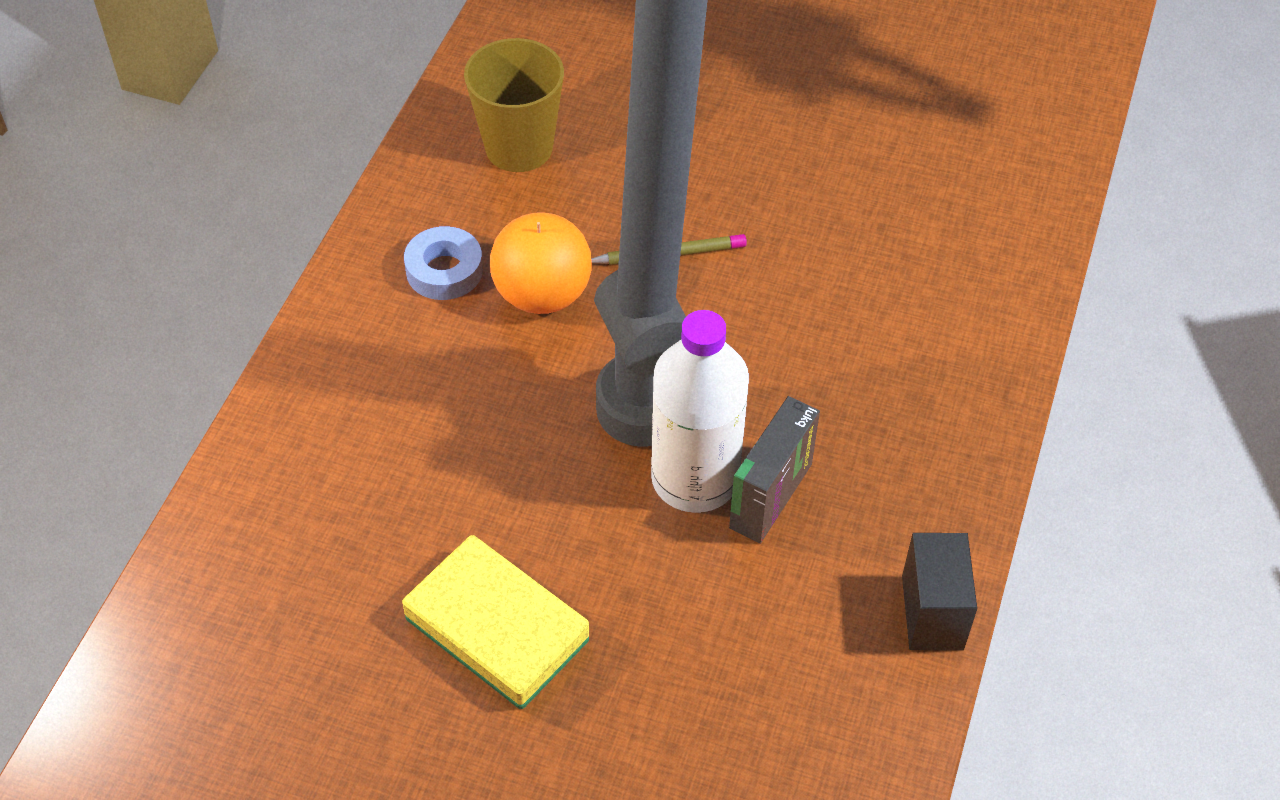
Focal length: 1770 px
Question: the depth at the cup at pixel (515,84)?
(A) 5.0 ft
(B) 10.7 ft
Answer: A

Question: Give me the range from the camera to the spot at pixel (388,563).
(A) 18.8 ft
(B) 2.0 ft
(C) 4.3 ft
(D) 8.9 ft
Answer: C

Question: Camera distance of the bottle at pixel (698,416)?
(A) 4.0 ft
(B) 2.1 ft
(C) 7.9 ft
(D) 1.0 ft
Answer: A

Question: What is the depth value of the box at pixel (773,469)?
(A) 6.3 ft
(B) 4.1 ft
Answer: B

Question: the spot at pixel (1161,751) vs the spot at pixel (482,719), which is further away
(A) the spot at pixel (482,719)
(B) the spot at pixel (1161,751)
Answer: B

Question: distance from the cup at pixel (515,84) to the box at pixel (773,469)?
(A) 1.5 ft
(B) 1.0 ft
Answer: A

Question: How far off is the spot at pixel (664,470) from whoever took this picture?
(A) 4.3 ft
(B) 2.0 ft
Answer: A

